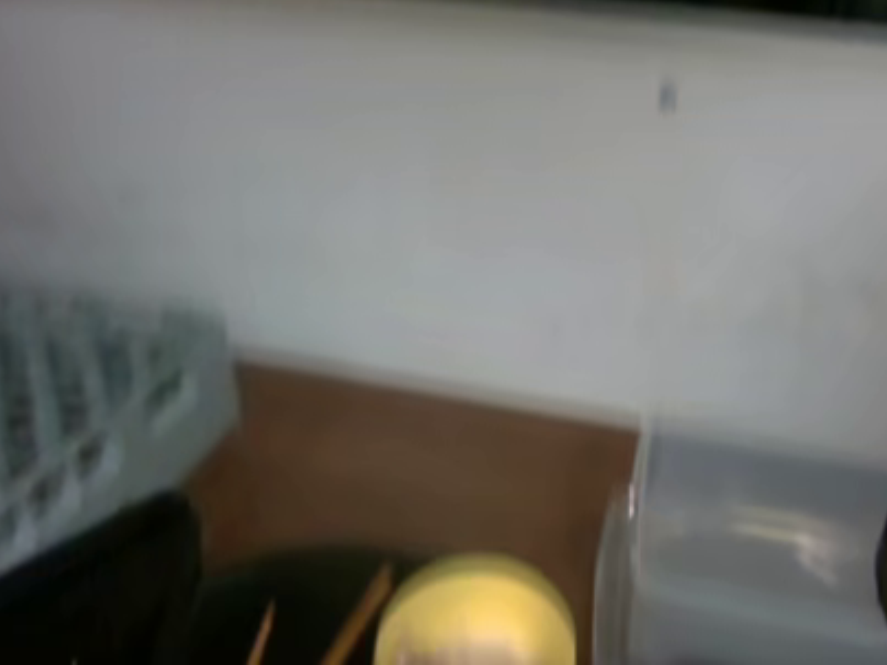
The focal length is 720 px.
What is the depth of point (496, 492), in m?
0.627
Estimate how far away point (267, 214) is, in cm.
72.0
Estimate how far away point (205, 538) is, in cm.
55.4
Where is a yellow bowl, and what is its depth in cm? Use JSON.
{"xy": [476, 611], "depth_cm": 47.2}
